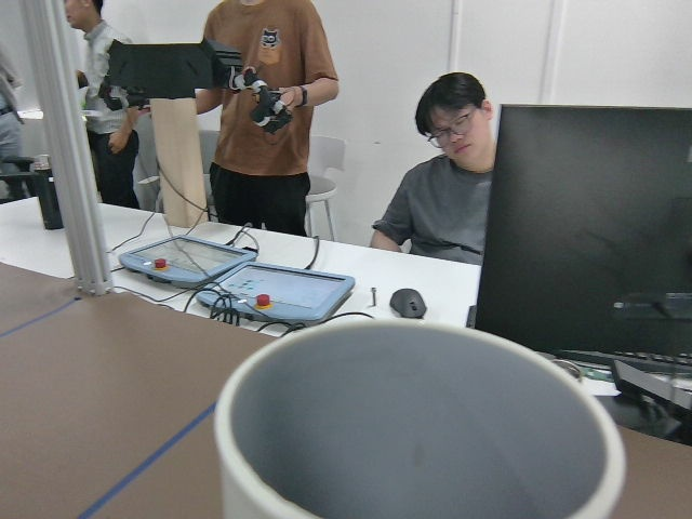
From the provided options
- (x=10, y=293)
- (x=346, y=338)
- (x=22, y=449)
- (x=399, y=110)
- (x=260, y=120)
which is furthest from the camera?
(x=399, y=110)

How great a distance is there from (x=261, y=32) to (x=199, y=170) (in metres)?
0.579

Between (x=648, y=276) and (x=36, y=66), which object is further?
(x=36, y=66)

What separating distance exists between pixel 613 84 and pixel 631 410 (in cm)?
185.6

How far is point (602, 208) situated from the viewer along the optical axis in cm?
59.1

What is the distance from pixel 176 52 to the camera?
139.4 centimetres

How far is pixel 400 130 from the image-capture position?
2.550 meters

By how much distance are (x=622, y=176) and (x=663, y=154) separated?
0.049 m

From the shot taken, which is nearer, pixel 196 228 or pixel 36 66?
pixel 36 66

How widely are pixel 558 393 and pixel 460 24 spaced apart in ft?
8.058

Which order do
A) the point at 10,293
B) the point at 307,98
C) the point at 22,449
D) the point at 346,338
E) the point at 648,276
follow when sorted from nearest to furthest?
the point at 346,338 < the point at 22,449 < the point at 648,276 < the point at 10,293 < the point at 307,98

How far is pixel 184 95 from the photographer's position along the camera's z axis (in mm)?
1475

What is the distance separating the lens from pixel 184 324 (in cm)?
79.6

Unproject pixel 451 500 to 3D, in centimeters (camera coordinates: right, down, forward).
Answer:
(2.9, 6.7, 13.8)

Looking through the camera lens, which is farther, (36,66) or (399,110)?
(399,110)

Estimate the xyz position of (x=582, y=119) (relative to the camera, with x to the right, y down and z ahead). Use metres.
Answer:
(0.262, -0.154, 0.557)

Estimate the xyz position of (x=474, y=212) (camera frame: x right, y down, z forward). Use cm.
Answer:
(37.0, -13.3, 146.1)

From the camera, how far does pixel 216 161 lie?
192.9 centimetres

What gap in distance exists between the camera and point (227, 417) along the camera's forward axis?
0.103m

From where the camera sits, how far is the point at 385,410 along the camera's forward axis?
14.1cm

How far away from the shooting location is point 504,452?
0.128m

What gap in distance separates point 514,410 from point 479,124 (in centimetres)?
133.5

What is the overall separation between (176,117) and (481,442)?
1.533m
